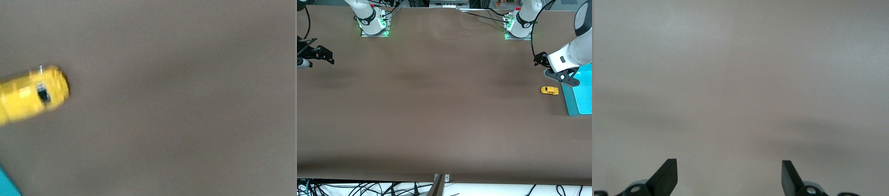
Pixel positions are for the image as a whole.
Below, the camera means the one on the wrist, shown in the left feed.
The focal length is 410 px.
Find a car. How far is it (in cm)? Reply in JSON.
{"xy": [22, 95], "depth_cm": 46.6}
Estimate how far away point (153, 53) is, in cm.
48.9
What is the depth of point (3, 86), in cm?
47.4
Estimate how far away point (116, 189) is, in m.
0.55
